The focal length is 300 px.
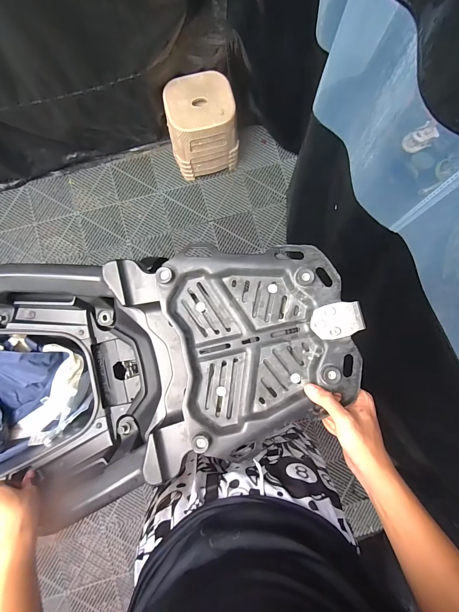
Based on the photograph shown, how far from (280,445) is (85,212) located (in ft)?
4.413

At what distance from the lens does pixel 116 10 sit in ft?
2.717

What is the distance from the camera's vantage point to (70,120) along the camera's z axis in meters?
1.116

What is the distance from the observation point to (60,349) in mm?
572

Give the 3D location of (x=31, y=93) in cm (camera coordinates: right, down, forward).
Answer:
(-62.9, -67.4, 94.5)

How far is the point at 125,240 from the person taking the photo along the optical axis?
1412 millimetres

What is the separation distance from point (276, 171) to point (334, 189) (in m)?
0.692

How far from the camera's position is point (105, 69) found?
965mm

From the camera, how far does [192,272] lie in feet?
1.382

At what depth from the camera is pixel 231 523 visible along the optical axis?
0.412m

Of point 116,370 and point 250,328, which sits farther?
point 116,370

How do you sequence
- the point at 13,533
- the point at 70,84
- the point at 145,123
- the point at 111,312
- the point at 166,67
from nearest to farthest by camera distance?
the point at 13,533 < the point at 111,312 < the point at 70,84 < the point at 166,67 < the point at 145,123

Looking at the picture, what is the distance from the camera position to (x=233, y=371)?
0.414 metres

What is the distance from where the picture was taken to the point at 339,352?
39.6cm

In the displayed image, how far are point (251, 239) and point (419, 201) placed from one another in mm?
902

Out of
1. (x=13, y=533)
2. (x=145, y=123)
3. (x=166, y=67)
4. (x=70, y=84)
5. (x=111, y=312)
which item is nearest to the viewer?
(x=13, y=533)

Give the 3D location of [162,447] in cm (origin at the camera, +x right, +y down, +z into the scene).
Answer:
(-9.2, 19.6, 41.2)

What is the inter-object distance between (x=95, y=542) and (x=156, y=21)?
191.9 centimetres

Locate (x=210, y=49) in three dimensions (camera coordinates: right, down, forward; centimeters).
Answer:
(-6.5, -89.1, 103.3)

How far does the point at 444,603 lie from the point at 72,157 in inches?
68.31

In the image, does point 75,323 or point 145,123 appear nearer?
point 75,323

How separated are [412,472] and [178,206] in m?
1.425

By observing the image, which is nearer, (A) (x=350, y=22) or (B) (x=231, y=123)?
(A) (x=350, y=22)
